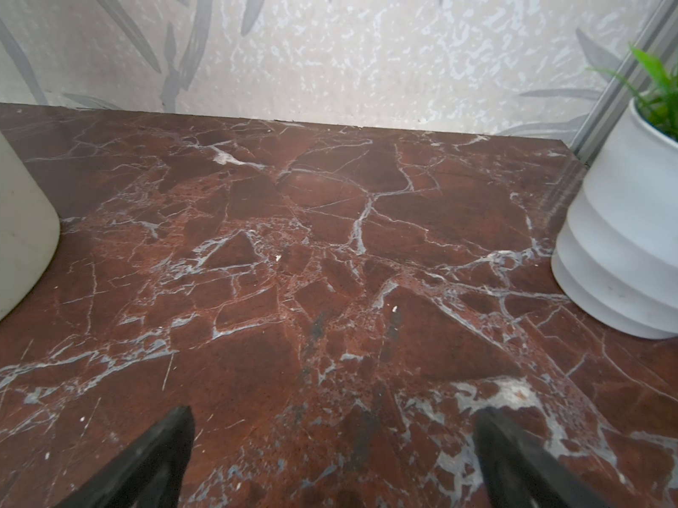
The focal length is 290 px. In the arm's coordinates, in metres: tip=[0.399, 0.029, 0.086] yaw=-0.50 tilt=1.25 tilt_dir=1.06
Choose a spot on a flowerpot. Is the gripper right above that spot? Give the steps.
Flowerpot: pixel (649, 261)
Going straight down, the gripper lands at: (327, 469)
Gap right in the picture ~ 0.180 m
Gap up in the picture ~ 0.081 m
Picture right, in the arm's axes = (cos(yaw), sin(yaw)) = (cos(-0.50), sin(-0.50)) = (0.878, -0.479)
Picture up, in the arm's axes = (-sin(yaw), cos(yaw)) = (0.479, 0.878)
Move = gap right * picture right + gap up * picture up = 0.180 * (0.878, -0.479) + 0.081 * (0.479, 0.878) = (0.197, -0.015) m
Target = tip + move = (0.399, 0.029) + (0.197, -0.015) = (0.596, 0.014) m
Length of the move = sqrt(0.197**2 + (-0.015)**2) = 0.198 m
Lined up (within 0.02 m)? 0.198 >= 0.02, so no
